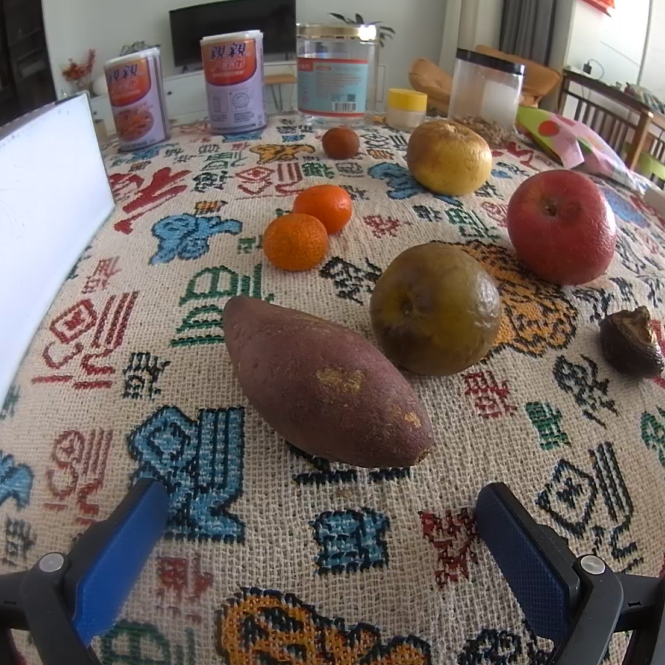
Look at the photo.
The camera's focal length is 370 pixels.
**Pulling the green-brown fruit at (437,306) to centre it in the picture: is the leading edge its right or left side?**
left

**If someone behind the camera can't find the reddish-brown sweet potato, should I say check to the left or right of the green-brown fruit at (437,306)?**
left

